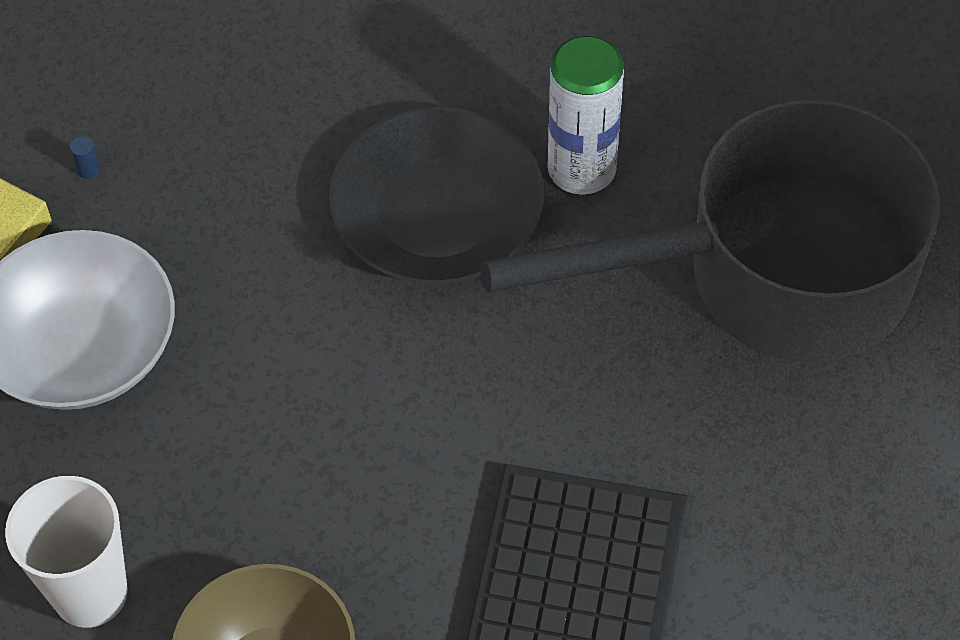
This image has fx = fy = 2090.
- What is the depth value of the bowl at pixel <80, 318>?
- 1.55 m.
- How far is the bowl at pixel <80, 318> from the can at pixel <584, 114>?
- 0.40 m.
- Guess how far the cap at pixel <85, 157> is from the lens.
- 1.60 m.
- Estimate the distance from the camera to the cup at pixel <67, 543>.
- 1.42 m.
